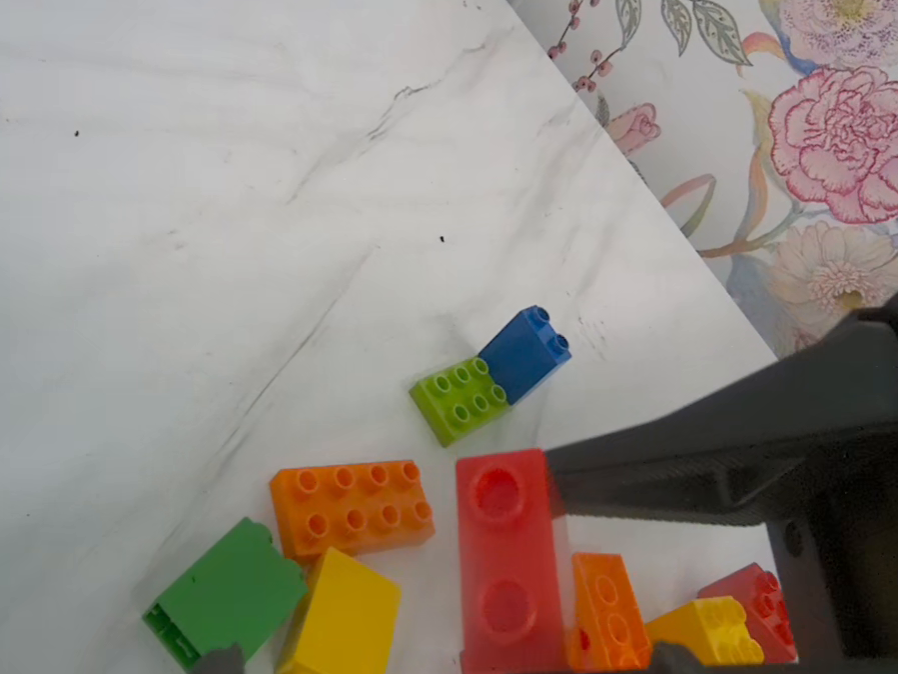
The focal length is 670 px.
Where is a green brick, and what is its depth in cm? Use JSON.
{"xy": [234, 598], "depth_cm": 20.9}
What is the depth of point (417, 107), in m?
0.50
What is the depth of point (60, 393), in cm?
23.0
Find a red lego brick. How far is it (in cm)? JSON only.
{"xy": [760, 610], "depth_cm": 32.2}
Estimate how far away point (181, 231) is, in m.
0.30
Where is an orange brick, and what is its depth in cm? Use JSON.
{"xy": [354, 506], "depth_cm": 25.9}
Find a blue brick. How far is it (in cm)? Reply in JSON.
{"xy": [527, 352], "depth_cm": 33.7}
